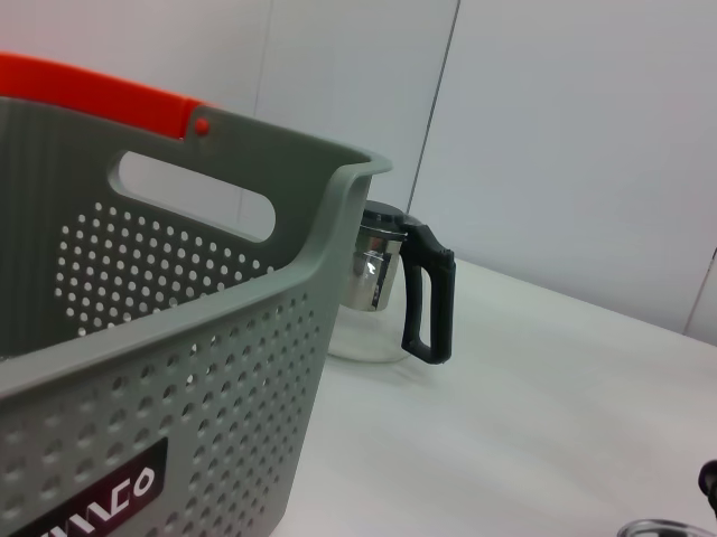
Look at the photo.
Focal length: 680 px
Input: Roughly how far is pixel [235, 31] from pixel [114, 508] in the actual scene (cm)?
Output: 44.6 cm
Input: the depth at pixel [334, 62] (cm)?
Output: 69.3 cm
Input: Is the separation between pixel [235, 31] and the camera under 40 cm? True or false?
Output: false
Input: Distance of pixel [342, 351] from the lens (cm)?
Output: 55.7 cm
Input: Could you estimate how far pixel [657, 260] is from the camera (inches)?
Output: 33.9 in
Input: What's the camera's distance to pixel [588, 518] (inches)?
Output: 16.7 in
